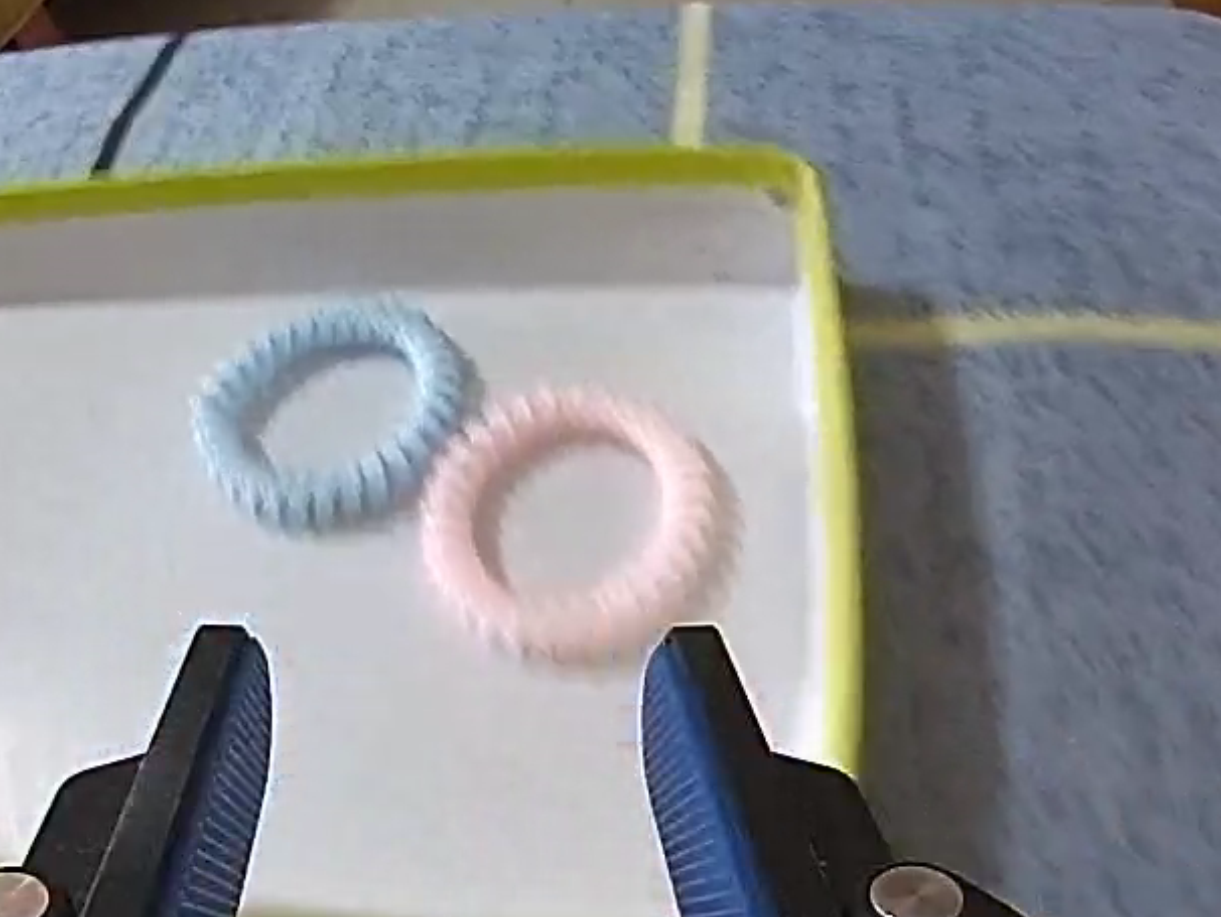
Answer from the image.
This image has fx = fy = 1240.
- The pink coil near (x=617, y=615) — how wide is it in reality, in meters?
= 0.051
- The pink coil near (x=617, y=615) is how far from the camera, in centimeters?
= 19.8
